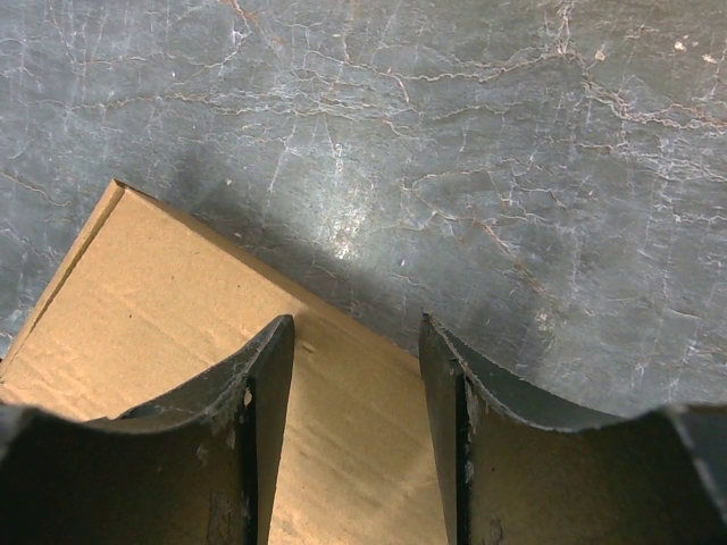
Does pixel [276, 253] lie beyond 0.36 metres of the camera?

no

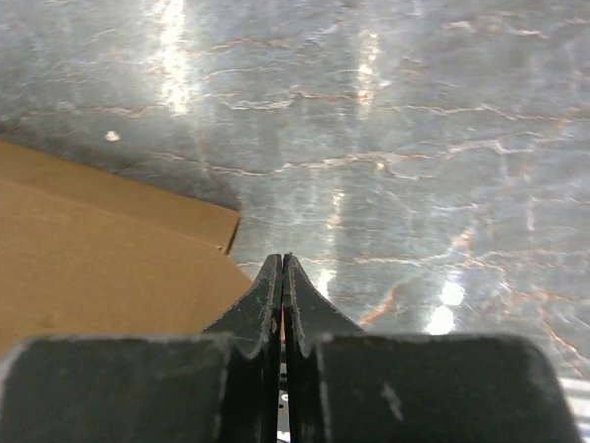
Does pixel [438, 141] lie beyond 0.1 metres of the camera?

yes

